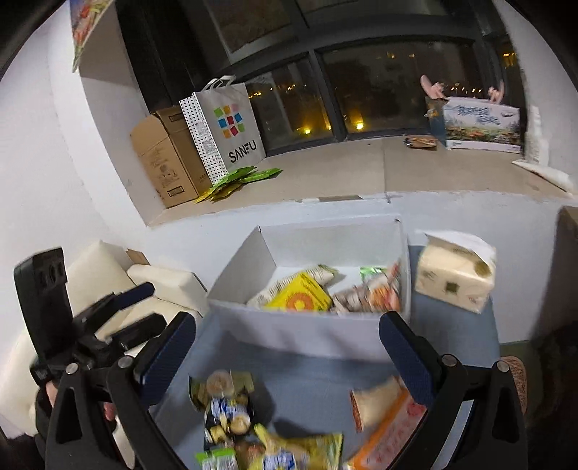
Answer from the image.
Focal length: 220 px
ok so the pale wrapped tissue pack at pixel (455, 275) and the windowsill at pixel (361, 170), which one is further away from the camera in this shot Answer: Looking at the pale wrapped tissue pack at pixel (455, 275) and the windowsill at pixel (361, 170), the one further back is the windowsill.
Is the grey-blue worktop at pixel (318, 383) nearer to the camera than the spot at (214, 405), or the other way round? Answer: Between the spot at (214, 405) and the grey-blue worktop at pixel (318, 383), the lens is nearest to the spot at (214, 405).
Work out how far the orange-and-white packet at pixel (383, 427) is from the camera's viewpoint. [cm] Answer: The depth at the orange-and-white packet at pixel (383, 427) is 17.9cm.
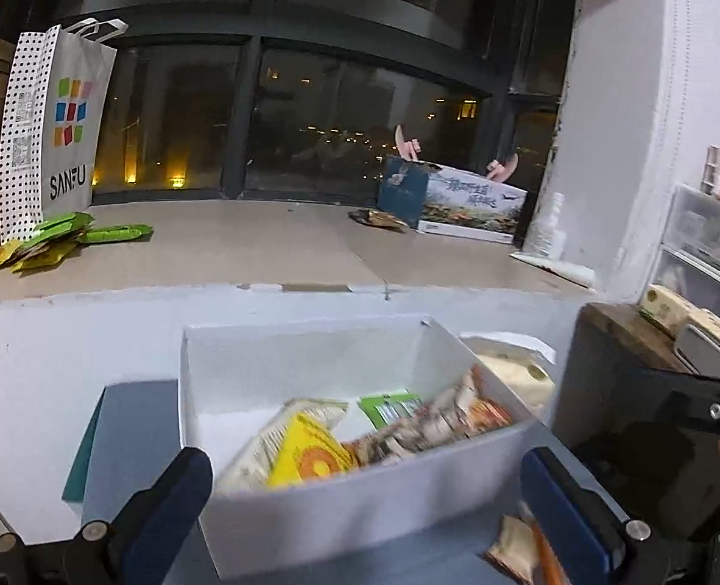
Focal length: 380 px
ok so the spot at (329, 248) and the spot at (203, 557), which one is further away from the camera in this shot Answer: Looking at the spot at (329, 248) and the spot at (203, 557), the one further back is the spot at (329, 248).
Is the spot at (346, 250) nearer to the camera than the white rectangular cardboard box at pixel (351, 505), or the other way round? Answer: Between the white rectangular cardboard box at pixel (351, 505) and the spot at (346, 250), the lens is nearest to the white rectangular cardboard box at pixel (351, 505).
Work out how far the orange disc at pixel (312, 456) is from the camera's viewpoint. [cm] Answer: The depth at the orange disc at pixel (312, 456) is 32.0cm.
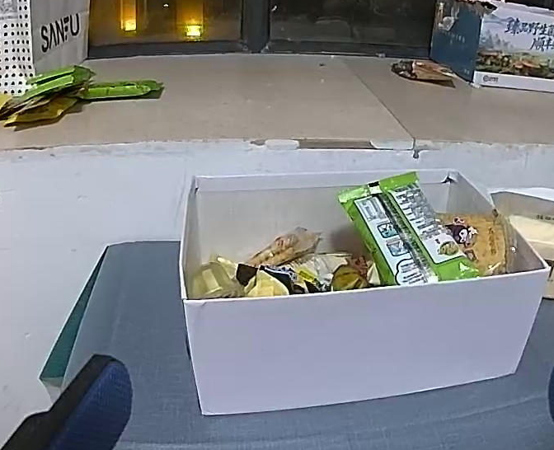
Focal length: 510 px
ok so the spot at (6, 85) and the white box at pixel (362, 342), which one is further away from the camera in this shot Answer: Looking at the spot at (6, 85) and the white box at pixel (362, 342), the one further back is the spot at (6, 85).
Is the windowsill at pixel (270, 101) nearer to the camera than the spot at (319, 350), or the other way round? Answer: Between the spot at (319, 350) and the windowsill at pixel (270, 101), the lens is nearest to the spot at (319, 350).
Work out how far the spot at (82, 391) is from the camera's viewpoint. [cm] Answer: The depth at the spot at (82, 391) is 9.8cm.
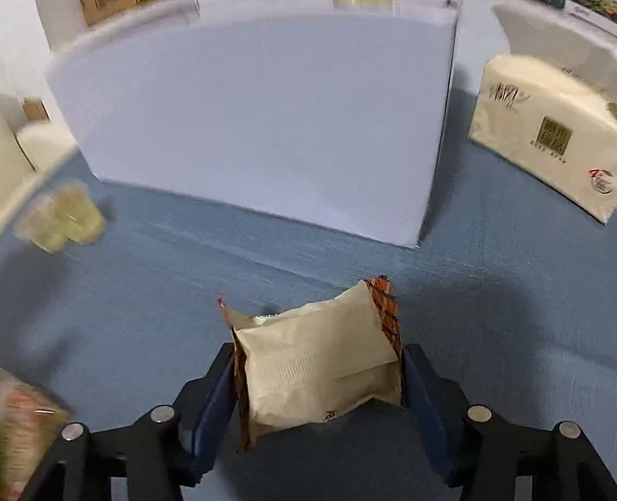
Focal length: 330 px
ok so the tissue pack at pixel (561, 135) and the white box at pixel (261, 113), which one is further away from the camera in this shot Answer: Looking at the tissue pack at pixel (561, 135) and the white box at pixel (261, 113), the one further back is the tissue pack.
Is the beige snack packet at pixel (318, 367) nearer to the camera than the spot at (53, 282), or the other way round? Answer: Between the spot at (53, 282) and the beige snack packet at pixel (318, 367), the lens is nearest to the beige snack packet at pixel (318, 367).
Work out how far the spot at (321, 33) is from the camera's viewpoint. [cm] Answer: The depth at the spot at (321, 33) is 9.8cm.
